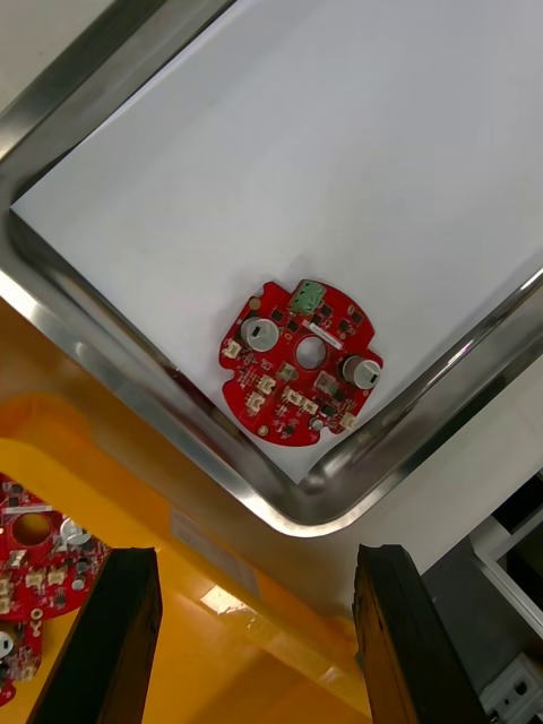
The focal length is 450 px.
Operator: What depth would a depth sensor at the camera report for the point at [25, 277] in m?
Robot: 0.190 metres
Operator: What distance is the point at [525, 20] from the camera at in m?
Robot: 0.224 metres
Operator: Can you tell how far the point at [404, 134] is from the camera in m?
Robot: 0.227 metres
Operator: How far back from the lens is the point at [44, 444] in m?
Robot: 0.176 metres
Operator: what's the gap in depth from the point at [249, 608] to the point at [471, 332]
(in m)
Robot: 0.054 metres
